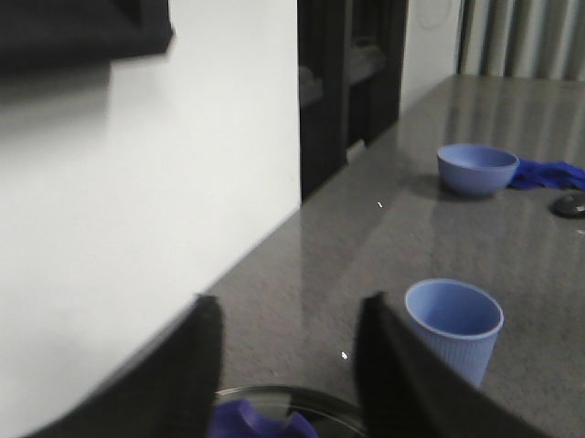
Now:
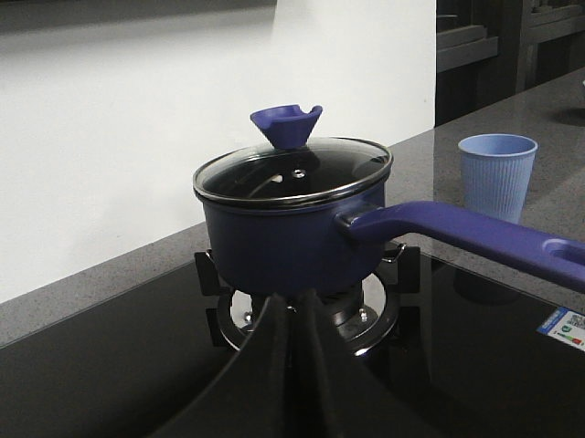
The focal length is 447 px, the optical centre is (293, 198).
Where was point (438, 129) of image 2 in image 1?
[306, 207]
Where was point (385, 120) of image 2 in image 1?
[254, 211]
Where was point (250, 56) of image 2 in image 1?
[74, 167]
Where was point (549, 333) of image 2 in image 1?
out of view
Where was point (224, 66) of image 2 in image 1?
[26, 192]
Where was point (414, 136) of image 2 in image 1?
[285, 220]
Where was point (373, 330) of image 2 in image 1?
out of view
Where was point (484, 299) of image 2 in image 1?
out of view
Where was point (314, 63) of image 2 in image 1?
[172, 160]
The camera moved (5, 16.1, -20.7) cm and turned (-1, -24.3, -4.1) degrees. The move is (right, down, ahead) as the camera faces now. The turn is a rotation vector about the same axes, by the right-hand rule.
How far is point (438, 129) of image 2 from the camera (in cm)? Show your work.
Same point in image 1: (306, 207)
Lens distortion: small
With the camera's turn undone = (306, 207) rotated by (1, 24.3, 4.1) degrees = (510, 208)
Shift in y = 208 - 129 = 79 px
Pixels from centre = 208 - 198 = 10 px
Depth = (focal length × move down - pixels from centre × move ahead) / shift = (447 × 16.1 - 10 × (-20.7)) / 79 = (7196.7 - (-207)) / 79 = 7403.7 / 79 = 93.7 cm
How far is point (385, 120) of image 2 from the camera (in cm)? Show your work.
Same point in image 1: (254, 211)
Lens distortion: small
With the camera's turn undone = (254, 211) rotated by (1, 24.3, 4.1) degrees = (449, 208)
Shift in y = 208 - 120 = 88 px
Pixels from centre = 208 - 198 = 10 px
Depth = (focal length × move down - pixels from centre × move ahead) / shift = (447 × 16.1 - 10 × (-20.7)) / 88 = (7196.7 - (-207)) / 88 = 7403.7 / 88 = 84.1 cm
